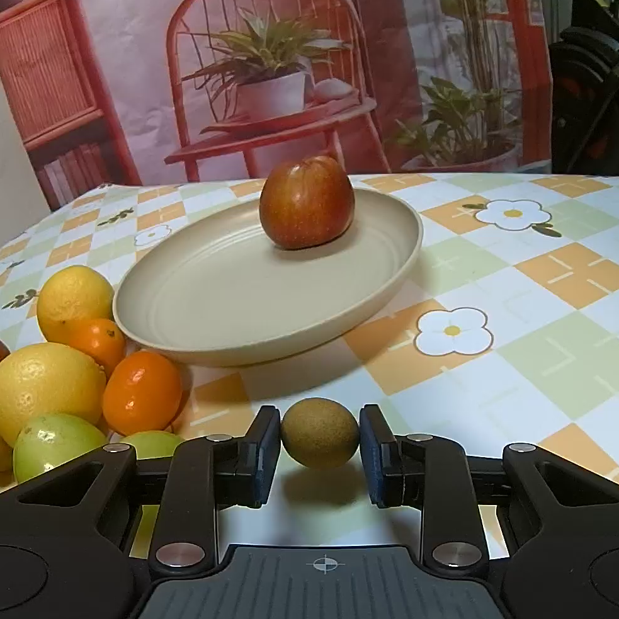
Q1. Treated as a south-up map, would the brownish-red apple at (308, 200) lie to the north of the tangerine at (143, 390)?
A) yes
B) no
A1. B

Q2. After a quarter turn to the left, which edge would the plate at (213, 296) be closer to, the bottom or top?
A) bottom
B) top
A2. A

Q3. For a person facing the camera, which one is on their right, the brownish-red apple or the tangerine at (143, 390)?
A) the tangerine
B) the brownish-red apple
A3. A

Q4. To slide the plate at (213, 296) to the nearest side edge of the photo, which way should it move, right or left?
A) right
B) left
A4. B

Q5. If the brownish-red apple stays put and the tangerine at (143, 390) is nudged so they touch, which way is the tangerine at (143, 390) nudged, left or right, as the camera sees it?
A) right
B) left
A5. A

